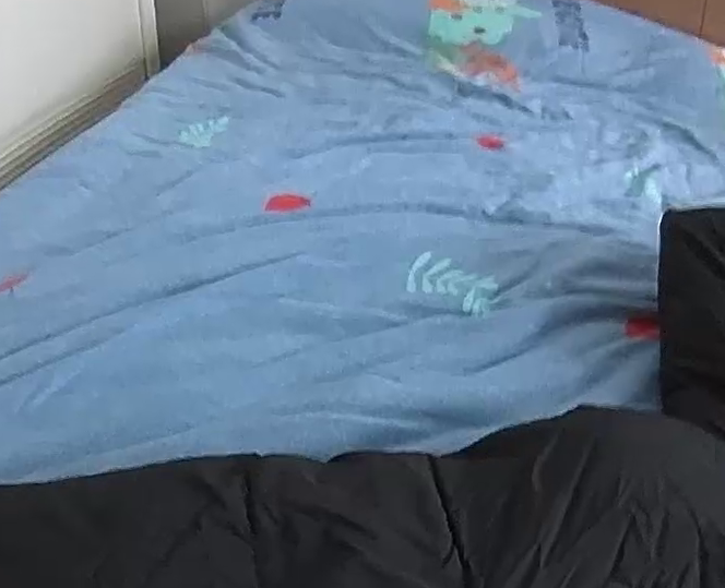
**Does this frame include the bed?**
yes

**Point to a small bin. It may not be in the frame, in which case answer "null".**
null

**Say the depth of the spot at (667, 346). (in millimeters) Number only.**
455

